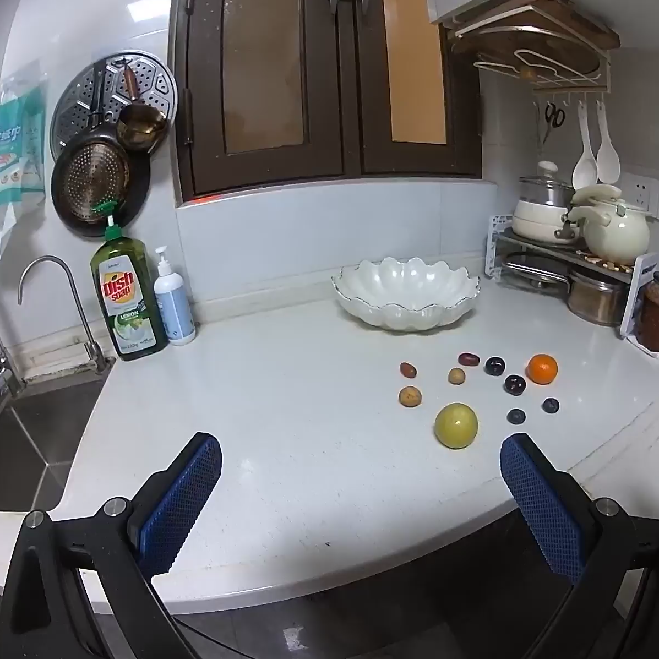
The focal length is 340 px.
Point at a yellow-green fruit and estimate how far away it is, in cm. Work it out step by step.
Location: (455, 426)
Edge pixels: (445, 447), (466, 405)
Apparent size = sqrt((466 - 445)**2 + (447 - 405)**2) = 47 px
Actual size ~ 4.9 cm
Distance = focal length * actual size / apparent size = 340 * 4.9 / 47 = 35.4 cm
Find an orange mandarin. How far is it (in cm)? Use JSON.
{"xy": [543, 369], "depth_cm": 41.9}
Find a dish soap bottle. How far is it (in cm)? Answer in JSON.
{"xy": [126, 295], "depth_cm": 48.6}
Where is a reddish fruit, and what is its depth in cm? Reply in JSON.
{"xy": [467, 357], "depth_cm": 48.3}
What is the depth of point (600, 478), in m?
0.27
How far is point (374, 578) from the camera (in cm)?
28.7
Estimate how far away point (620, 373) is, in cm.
43.2
